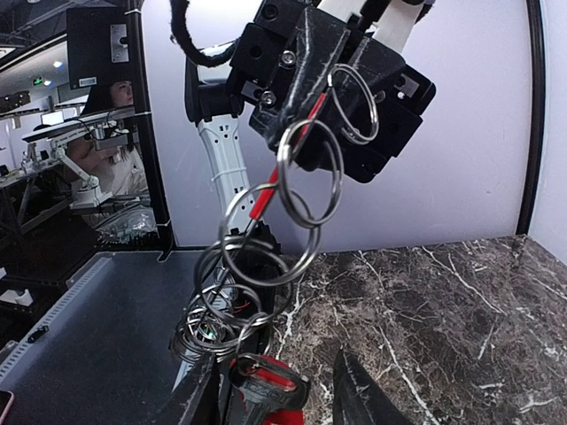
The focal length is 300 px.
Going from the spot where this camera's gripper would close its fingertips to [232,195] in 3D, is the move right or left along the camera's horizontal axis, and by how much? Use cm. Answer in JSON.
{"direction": "left", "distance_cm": 6.8}

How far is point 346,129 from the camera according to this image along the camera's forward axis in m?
0.085

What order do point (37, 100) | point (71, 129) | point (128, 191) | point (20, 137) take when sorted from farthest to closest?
point (37, 100)
point (20, 137)
point (128, 191)
point (71, 129)

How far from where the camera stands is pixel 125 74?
723mm

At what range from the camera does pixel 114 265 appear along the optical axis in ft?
2.308

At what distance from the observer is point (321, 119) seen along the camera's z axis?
0.078 meters

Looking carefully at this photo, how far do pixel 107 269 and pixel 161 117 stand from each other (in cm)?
40.2

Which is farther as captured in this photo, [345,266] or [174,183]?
[174,183]

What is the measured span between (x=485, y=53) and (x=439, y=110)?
0.685 feet

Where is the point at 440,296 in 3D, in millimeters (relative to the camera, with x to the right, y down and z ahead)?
(310, 155, 497)

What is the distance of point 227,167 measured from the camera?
477 millimetres

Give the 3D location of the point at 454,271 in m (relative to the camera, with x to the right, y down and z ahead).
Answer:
(0.380, 0.123, 0.563)

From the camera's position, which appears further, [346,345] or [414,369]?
[346,345]

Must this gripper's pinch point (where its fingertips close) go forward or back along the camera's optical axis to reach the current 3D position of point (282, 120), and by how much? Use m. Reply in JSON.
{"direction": "back", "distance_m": 0.017}

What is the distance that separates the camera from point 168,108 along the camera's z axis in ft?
2.111

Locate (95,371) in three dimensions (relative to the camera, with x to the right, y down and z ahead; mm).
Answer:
(-285, 250, 379)

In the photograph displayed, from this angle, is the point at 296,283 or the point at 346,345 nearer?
the point at 346,345

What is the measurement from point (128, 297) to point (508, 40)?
3.593 feet

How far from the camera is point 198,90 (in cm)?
44.3

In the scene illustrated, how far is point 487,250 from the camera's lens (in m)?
0.615

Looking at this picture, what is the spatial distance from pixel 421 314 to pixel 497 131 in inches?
20.54

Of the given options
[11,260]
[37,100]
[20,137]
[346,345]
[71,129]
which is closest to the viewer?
[346,345]

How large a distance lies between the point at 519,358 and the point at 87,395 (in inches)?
25.64

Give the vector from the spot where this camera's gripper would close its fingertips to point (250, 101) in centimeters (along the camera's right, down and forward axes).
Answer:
(-1.4, -11.6, 7.1)

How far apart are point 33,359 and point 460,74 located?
1.072 metres

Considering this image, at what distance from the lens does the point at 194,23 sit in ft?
1.857

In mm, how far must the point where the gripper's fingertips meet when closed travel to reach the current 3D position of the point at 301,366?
348
